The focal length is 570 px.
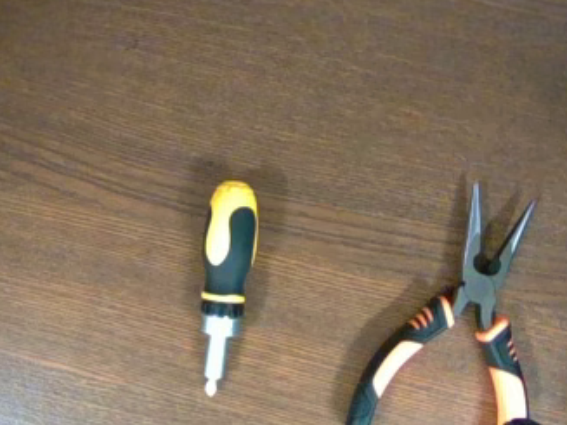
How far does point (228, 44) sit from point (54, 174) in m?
0.133

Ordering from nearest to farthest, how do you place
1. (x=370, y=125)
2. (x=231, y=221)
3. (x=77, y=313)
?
(x=231, y=221) < (x=77, y=313) < (x=370, y=125)

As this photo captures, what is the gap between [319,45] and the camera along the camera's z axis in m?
0.354

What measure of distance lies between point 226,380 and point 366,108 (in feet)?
0.596

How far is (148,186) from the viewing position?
1.106ft

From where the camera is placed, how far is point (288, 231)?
0.335m

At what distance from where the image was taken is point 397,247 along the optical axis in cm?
33.5

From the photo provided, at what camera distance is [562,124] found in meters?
0.349

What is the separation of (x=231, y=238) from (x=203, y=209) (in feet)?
0.136

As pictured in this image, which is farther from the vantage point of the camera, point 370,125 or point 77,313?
point 370,125

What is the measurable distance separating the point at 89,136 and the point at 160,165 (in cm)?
4.8

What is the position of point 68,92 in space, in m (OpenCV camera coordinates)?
(-0.134, -0.074, 0.345)

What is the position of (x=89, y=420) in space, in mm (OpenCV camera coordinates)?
(-114, 122, 315)

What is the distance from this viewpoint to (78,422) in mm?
314

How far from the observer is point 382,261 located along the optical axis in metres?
0.334

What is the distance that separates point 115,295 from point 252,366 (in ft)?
0.300

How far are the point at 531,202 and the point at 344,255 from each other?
0.371 ft

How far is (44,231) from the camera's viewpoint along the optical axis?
0.331 m

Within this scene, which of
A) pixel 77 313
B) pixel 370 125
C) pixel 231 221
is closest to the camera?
pixel 231 221

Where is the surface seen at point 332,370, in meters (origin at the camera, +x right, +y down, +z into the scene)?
(0.027, 0.091, 0.323)

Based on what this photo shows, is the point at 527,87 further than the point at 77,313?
Yes

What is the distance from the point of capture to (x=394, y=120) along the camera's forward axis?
34.7cm

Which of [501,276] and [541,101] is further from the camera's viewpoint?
[541,101]
